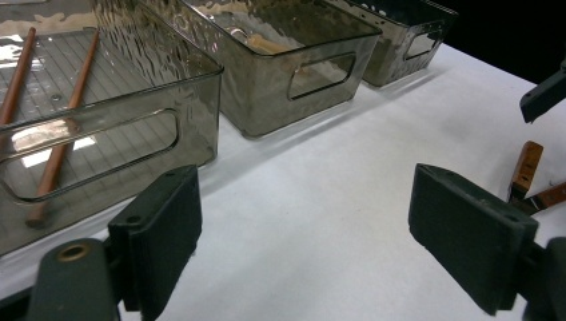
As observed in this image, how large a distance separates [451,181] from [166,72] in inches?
9.01

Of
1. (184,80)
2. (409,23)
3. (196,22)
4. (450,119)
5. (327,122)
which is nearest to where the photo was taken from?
(184,80)

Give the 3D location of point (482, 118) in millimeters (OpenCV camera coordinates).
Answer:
(246, -52, 354)

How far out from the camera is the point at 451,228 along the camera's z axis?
0.077 meters

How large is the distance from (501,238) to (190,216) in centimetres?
8.1

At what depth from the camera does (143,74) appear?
28.1 centimetres

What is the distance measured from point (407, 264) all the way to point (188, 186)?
162 mm

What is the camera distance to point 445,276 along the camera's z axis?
189 mm

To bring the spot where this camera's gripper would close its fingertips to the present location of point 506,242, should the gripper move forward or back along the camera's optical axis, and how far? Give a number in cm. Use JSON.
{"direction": "back", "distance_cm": 5.1}

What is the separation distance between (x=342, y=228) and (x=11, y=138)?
0.183 meters

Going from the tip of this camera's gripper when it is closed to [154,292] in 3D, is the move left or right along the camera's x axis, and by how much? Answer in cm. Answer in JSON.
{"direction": "left", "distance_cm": 4.0}

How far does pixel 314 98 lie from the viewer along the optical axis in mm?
269

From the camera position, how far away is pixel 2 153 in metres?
0.119

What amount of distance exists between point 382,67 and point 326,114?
102mm

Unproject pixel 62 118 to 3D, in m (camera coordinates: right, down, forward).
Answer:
(-0.097, -0.019, 0.126)

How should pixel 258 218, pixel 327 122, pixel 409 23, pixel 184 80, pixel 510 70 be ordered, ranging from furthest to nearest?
pixel 510 70 > pixel 409 23 > pixel 327 122 > pixel 258 218 > pixel 184 80

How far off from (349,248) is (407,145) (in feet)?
0.471

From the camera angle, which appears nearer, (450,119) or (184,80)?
(184,80)

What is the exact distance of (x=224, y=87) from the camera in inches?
9.55

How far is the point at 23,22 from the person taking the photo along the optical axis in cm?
29.5

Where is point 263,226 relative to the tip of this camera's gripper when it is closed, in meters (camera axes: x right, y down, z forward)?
(-0.022, 0.036, 0.078)

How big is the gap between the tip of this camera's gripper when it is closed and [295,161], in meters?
0.128

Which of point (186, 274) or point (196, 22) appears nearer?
point (186, 274)

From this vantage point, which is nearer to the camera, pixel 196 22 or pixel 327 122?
pixel 196 22

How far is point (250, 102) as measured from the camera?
22.2 cm

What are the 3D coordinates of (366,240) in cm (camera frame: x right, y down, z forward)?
(5.7, 5.4, 19.8)

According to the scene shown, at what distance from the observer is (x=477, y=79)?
0.436m
